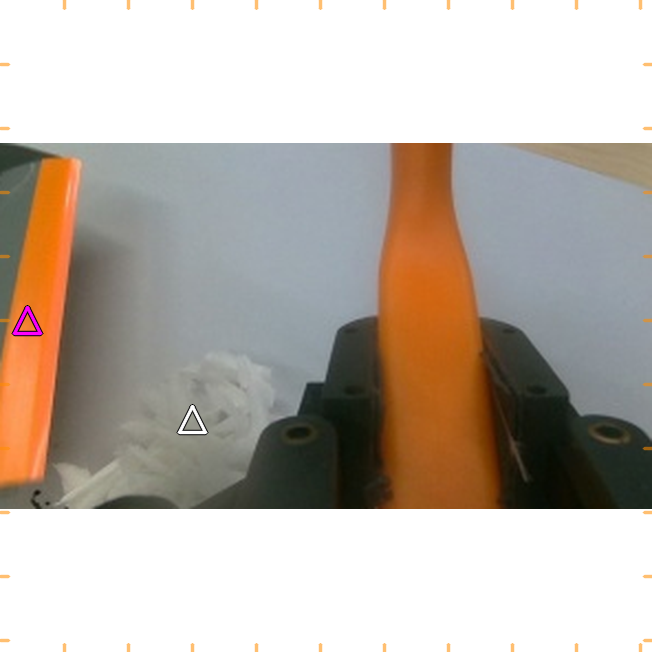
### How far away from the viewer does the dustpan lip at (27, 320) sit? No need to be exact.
about 19 cm

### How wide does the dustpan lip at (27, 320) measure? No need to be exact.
about 2 cm

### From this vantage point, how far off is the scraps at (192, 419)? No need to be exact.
about 19 cm

